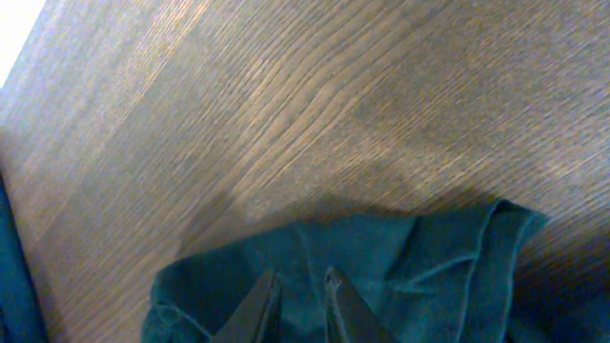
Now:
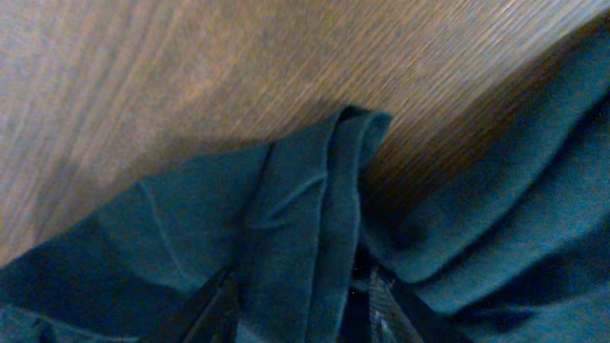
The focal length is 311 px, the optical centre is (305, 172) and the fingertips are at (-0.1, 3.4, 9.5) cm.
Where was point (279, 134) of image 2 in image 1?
[424, 210]
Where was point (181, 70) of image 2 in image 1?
[346, 142]
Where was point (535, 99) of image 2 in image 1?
out of view
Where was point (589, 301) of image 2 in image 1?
out of view
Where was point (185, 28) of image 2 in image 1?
[357, 110]
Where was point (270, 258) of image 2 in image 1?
[411, 322]
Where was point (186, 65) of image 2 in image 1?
[351, 139]
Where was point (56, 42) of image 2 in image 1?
[248, 102]
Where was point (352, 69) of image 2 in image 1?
[506, 167]
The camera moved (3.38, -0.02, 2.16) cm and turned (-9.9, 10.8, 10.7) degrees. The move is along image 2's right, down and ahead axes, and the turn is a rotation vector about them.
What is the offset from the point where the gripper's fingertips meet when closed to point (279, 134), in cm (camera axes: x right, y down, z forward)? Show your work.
In image 1: (424, 210)
Lens distortion: small
With the camera's turn undone = (424, 210) rotated by (9.9, -10.8, -10.7) degrees = (361, 139)
Shift in x = 361 - 279 = 82 px
Pixels from centre = 361 - 305 = 56 px
Depth = (focal length * move right - pixels from centre * move ahead) / shift = (311 * 3.38 - 56 * 2.16) / 82 = (1051.18 - 120.96) / 82 = 930.22 / 82 = 11.3 cm
Right of the camera = (x - centre x) * depth / focal length = (279 - 305) * 11.3 / 311 = -0.9 cm
Down from the camera = (y - centre y) * depth / focal length = (134 - 172) * 11.3 / 311 = -1.4 cm
Offset = (right, down, depth) - fingertips = (-0.9, -1.4, 11.3) - (-0.1, 3.4, 9.5) = (-0.8, -4.8, 1.8) cm
Is that point where the fingertips would close? no
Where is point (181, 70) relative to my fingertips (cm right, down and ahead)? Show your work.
In image 1: (346, 142)
Lens distortion: small
With the camera's turn undone = (346, 142) rotated by (9.9, -10.8, -10.7) degrees = (276, 85)
Shift in x = 276 - 181 = 95 px
Pixels from centre = 276 - 305 = -29 px
Depth = (focal length * move right - pixels from centre * move ahead) / shift = (311 * 3.38 - (-29) * 2.16) / 95 = (1051.18 - (-62.64)) / 95 = 1113.82 / 95 = 11.7 cm
Right of the camera = (x - centre x) * depth / focal length = (181 - 305) * 11.7 / 311 = -4.7 cm
Down from the camera = (y - centre y) * depth / focal length = (70 - 172) * 11.7 / 311 = -3.8 cm
Offset = (right, down, depth) - fingertips = (-4.7, -3.8, 11.7) - (-0.1, 3.4, 9.5) = (-4.6, -7.2, 2.2) cm
Is that point where the fingertips would close? no
